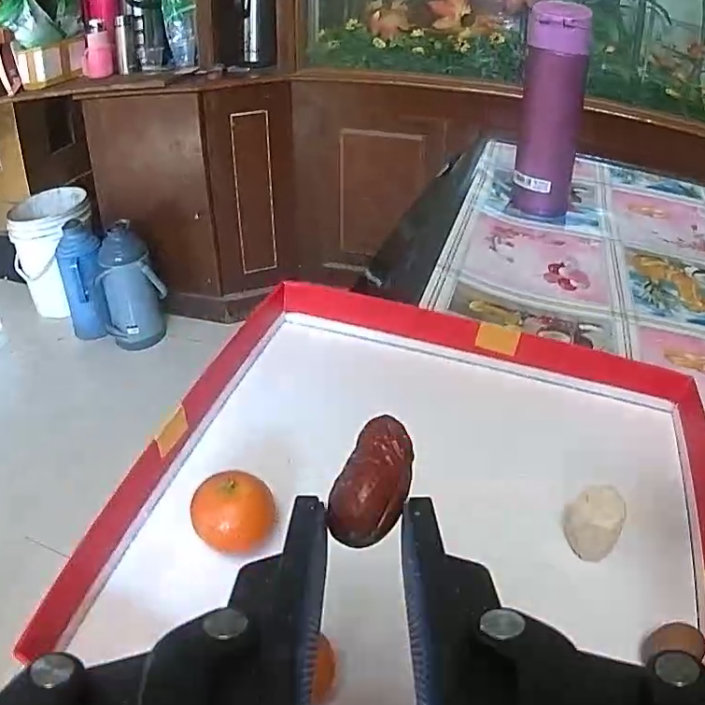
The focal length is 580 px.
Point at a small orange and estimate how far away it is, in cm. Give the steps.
Location: (231, 510)
Edges: (203, 482), (263, 541)
Apparent span = sqrt((263 - 203)^2 + (541 - 482)^2) = 84 px
Physical span: about 3.3 cm
Distance from the camera = focal length * physical span / apparent span = 580 * 3.3 / 84 = 22.8 cm
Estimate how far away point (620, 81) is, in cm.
120.7
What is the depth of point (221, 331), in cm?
167.6
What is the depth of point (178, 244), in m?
1.58
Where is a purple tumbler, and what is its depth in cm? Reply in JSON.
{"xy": [557, 42], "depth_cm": 45.0}
